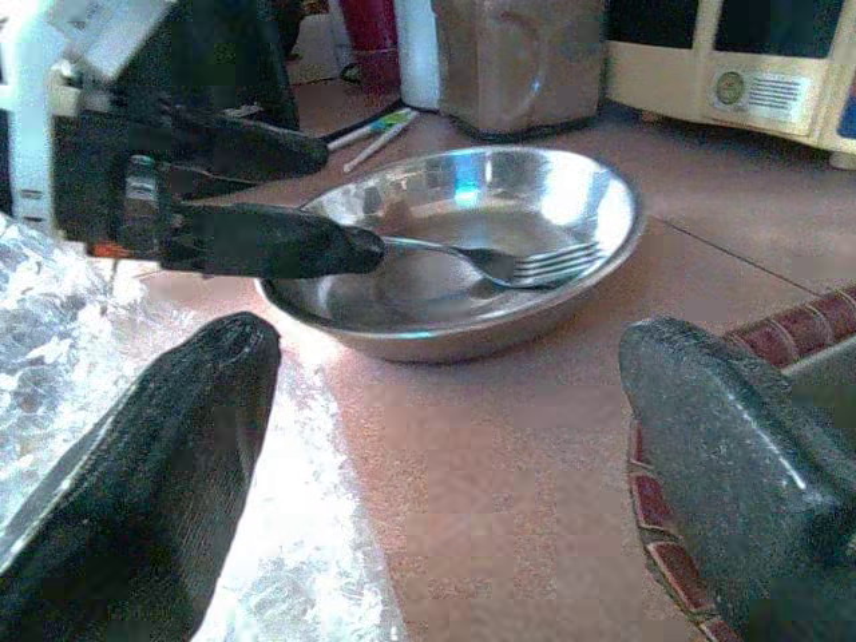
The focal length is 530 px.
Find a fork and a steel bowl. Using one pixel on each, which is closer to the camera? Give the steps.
Fork: pixel (549, 268), depth: about 23.8 cm
Steel bowl: pixel (512, 199), depth: about 27.5 cm
Comparison: 23.8 < 27.5
Closer to the camera: fork
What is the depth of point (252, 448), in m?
0.08
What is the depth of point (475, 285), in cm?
24.7
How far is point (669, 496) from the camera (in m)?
0.08
